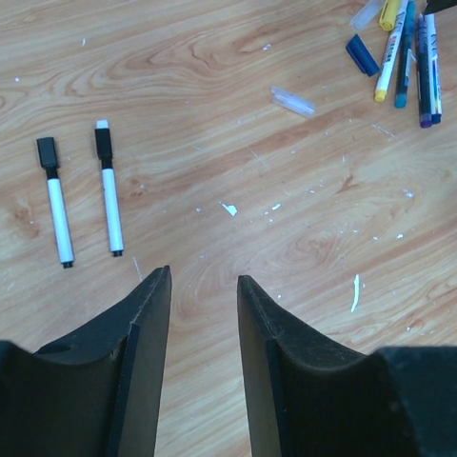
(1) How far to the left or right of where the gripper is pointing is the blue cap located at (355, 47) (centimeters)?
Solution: Right by 14.0 cm
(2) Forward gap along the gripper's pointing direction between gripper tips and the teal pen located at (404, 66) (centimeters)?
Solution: Roughly 28.2 cm
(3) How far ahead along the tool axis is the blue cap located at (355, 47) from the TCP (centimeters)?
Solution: Roughly 28.5 cm
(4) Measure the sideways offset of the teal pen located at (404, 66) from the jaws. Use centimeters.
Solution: Right by 19.2 cm
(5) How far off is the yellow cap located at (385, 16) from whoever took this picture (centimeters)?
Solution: Roughly 36.5 cm
